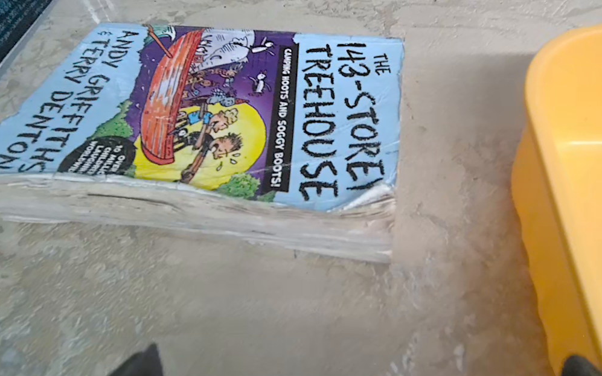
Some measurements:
Query: Depth to the point at <224, 288>, please. Give it in cm.
Result: The point at <224, 288> has a depth from the camera of 18.9cm.
Query: Distance from the point at <395, 144> to the point at <224, 288>, in cm?
Result: The distance separating the point at <224, 288> and the point at <395, 144> is roughly 9.5cm.
Query: What distance separates the point at <395, 144> from the camera, in cm?
Result: In camera coordinates, the point at <395, 144> has a depth of 17.7cm.
Query: Please tell me the depth of the point at <87, 370> as seen from the camera. Give it in cm.
Result: The picture puts the point at <87, 370> at a depth of 18.0cm.
Query: If you measured from the camera, would the point at <581, 85> or the point at <46, 306> be closer?
Result: When the point at <581, 85> and the point at <46, 306> are compared by distance to the camera, the closer is the point at <581, 85>.
